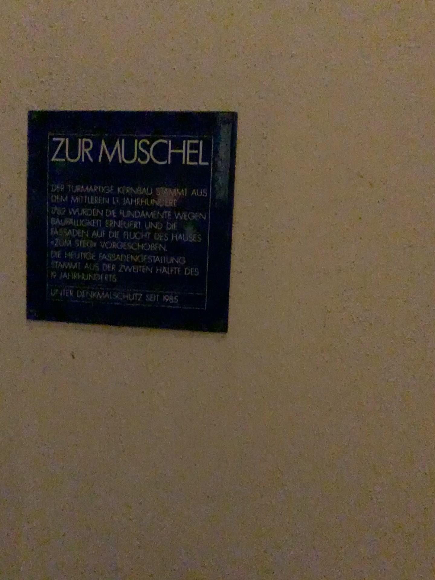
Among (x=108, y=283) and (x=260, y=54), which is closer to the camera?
(x=260, y=54)

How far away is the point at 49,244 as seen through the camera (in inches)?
25.7

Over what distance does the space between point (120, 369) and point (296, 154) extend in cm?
36

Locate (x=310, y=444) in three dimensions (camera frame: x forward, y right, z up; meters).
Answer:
(0.62, 0.12, -0.21)

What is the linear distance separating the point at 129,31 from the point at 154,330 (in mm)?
386

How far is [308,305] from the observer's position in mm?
611

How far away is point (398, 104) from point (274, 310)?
289 mm

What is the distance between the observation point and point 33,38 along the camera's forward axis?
0.64 m

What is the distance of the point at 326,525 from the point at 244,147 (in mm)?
498

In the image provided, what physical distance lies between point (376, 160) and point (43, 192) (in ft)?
1.41

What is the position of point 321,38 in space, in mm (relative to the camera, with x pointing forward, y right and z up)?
(582, 127, 295)

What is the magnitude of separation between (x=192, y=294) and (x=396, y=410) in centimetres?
30

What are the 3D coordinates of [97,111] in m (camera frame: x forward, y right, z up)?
(0.63, -0.16, 0.23)

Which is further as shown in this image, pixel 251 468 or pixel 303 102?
pixel 251 468

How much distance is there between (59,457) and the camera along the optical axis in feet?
2.23

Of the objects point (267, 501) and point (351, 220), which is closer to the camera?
point (351, 220)

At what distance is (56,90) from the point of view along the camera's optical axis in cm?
64

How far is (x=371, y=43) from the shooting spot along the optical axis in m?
0.58

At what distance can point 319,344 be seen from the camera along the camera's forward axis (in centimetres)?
61

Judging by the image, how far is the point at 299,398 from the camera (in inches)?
24.5

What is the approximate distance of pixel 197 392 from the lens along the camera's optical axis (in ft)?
2.11
